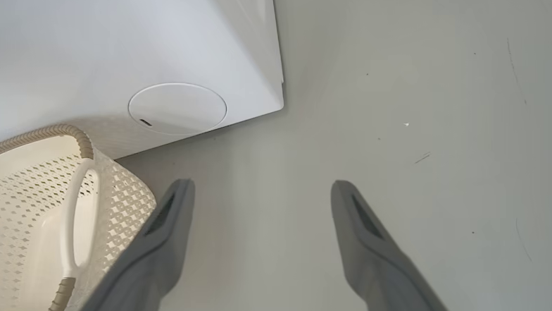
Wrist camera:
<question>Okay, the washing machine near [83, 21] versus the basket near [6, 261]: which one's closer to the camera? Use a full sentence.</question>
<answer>Of the washing machine near [83, 21] and the basket near [6, 261], nearest the camera position is the washing machine.</answer>
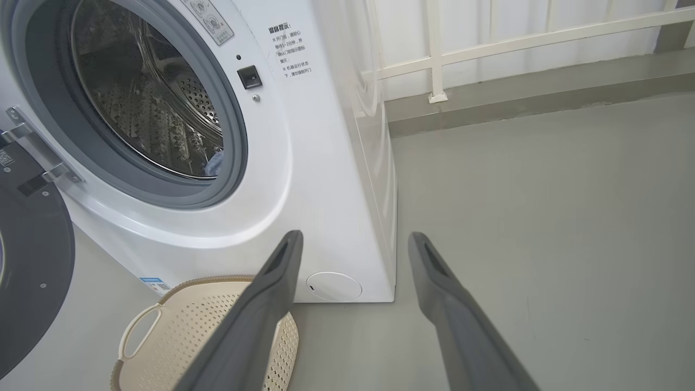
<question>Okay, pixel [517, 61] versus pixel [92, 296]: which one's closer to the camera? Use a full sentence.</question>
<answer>Of pixel [517, 61] and pixel [92, 296], nearest the camera position is pixel [92, 296].</answer>
